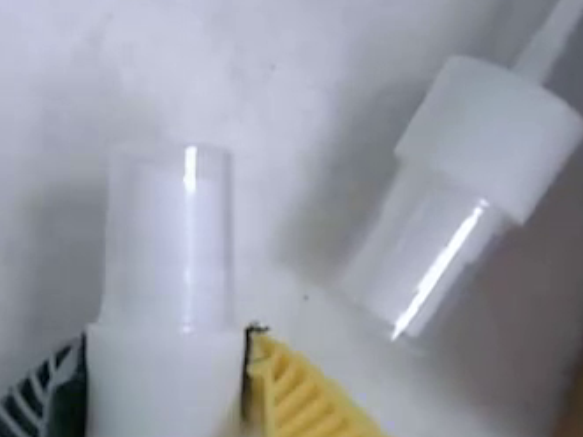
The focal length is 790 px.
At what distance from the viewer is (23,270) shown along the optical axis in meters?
0.13

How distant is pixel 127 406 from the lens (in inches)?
4.51

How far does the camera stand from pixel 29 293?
0.432ft

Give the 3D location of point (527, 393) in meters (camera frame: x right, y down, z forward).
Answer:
(0.040, 0.030, 0.142)

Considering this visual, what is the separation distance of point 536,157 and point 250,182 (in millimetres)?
45

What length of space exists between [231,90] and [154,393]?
0.05m

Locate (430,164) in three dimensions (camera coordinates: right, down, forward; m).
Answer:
(0.020, -0.008, 0.121)

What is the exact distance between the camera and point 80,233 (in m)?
0.13

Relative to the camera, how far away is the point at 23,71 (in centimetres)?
13.1

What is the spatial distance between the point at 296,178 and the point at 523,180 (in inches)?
1.45

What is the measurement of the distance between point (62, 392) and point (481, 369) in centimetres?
7.2

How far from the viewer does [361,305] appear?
123mm

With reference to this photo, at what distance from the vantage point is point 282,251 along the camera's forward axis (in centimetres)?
13.7

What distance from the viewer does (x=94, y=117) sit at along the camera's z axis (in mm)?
133

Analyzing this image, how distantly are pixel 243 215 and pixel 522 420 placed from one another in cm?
5.9

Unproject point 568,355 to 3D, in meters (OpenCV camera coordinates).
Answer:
(0.046, 0.023, 0.142)

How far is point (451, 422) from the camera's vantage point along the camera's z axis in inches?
5.56
